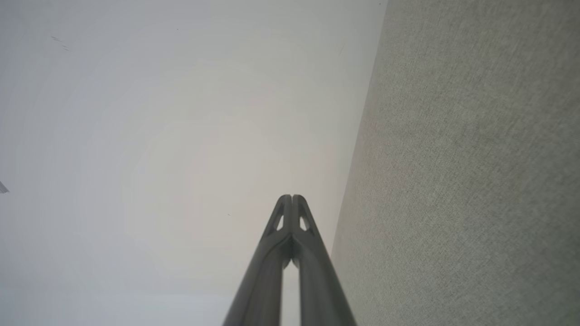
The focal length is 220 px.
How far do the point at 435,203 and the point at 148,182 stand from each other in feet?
1.996

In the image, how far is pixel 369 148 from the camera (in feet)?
1.058

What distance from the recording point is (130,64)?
17.73 inches

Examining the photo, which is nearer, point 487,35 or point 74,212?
point 487,35

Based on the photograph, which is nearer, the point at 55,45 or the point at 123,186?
the point at 55,45

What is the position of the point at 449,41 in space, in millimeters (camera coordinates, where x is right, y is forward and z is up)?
(120, 164, 93)

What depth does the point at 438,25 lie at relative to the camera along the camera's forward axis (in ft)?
0.577

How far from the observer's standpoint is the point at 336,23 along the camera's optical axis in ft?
1.491

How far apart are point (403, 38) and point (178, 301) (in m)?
0.958

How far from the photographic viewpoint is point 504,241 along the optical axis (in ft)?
0.406

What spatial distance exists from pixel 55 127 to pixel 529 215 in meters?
0.770

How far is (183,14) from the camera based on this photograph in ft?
1.394

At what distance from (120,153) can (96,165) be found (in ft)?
0.244

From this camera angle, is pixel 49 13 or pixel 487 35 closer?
pixel 487 35

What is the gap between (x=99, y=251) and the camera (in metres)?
0.642

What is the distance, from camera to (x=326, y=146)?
56.4 cm

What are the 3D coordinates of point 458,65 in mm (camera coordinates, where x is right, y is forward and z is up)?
(120, 155, 70)

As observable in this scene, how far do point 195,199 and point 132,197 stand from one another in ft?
0.520

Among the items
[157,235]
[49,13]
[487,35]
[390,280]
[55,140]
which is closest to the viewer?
[487,35]

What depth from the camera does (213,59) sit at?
1.525 ft

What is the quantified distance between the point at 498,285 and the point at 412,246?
0.084 meters

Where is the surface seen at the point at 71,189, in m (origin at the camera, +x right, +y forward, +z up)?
(-0.566, 0.556, -0.067)

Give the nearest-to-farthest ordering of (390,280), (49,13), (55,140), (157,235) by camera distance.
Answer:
(390,280)
(49,13)
(55,140)
(157,235)
